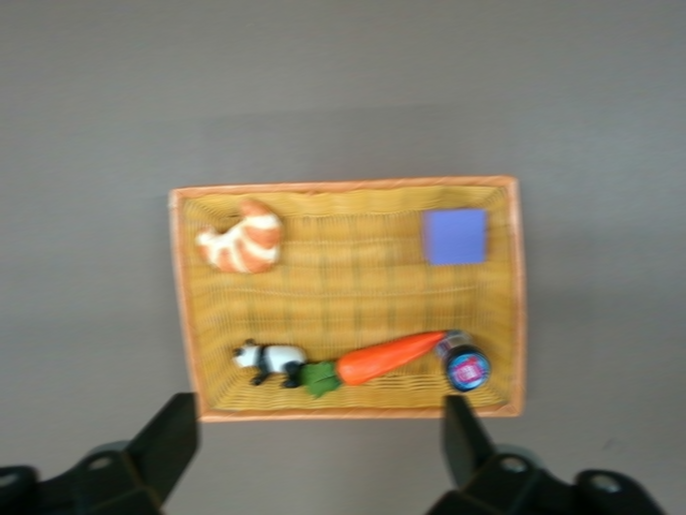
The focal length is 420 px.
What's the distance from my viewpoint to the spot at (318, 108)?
Approximately 52.2 cm.
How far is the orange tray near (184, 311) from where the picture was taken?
Approximately 49.1 cm.
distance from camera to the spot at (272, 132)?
Approximately 52.7 cm.
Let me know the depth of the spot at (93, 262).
Approximately 55.4 cm.
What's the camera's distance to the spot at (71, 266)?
Approximately 55.5 cm.
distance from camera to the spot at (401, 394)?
Approximately 52.7 cm.
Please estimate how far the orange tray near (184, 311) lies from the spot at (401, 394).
Approximately 28.5 cm.
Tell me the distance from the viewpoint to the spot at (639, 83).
Approximately 50.8 cm.
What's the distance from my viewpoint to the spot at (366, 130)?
Approximately 52.3 cm.
